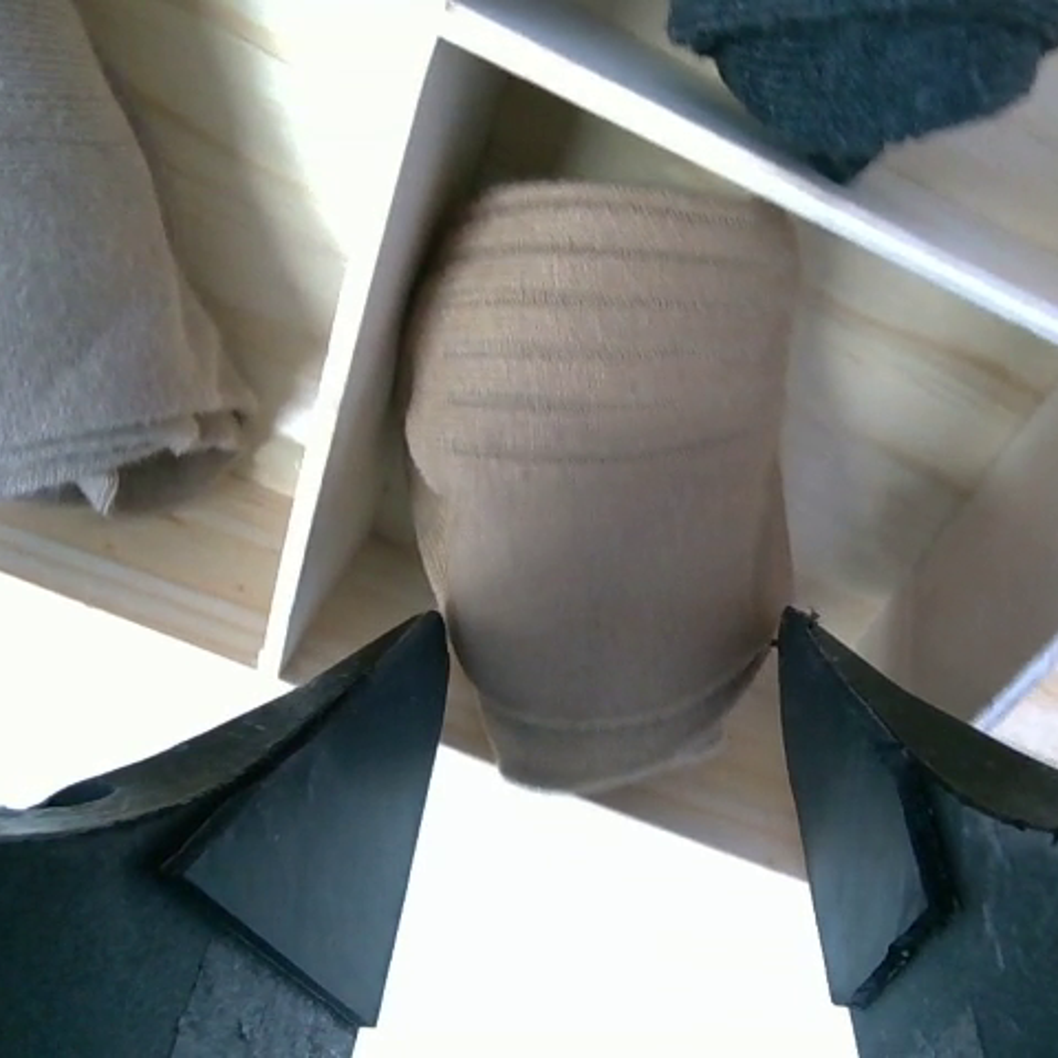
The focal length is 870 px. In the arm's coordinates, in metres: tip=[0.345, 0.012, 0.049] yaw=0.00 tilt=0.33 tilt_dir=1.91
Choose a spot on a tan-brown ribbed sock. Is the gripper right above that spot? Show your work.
Tan-brown ribbed sock: at (600, 336)
Spot straight below the gripper: (608, 632)
Offset right in the picture ≈ 0.001 m
Offset up in the picture ≈ 0.056 m
Picture right, in the arm's axes = (cos(yaw), sin(yaw)) = (cos(0.00), sin(0.00)) = (1.000, 0.000)
Picture up, in the arm's axes = (-sin(yaw), cos(yaw)) = (0.000, 1.000)
Move = offset right * picture right + offset up * picture up = 0.001 * (1.000, 0.000) + 0.056 * (0.000, 1.000) = (0.001, 0.056) m
New position = tip + move = (0.345, 0.012) + (0.001, 0.056) = (0.346, 0.068) m
Distance to move = sqrt(0.001^2 + 0.056^2) = 0.056 m
Lined up (within 0.02 m)? 0.056 >= 0.02, so no
